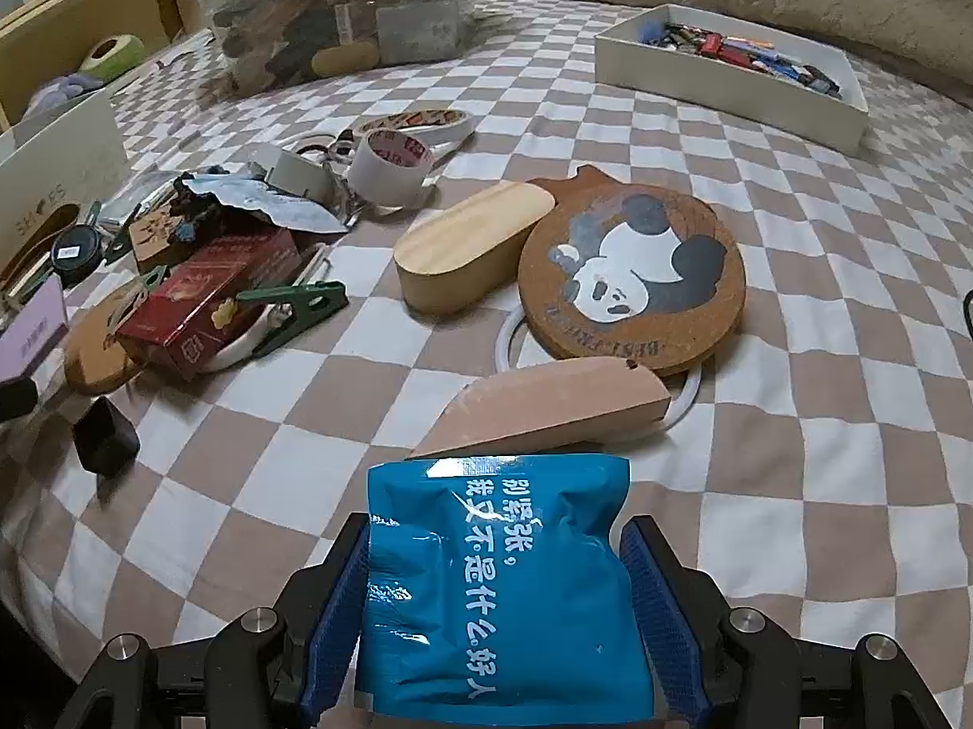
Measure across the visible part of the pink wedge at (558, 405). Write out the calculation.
Physical size ≈ 7.8 cm
Edges: (434, 422), (667, 391)
Apparent size = √((667 - 434)² + (422 - 391)²) = 235 px
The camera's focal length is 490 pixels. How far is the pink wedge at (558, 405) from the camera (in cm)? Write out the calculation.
Depth = focal length · physical size / apparent size = 490 · 7.8 / 235 = 16.3 cm
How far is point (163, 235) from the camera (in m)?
0.262
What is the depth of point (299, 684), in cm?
6.4
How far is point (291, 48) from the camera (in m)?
0.468
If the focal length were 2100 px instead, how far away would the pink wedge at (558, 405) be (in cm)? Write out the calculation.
Depth = focal length · physical size / apparent size = 2100 · 7.8 / 235 = 69.7 cm
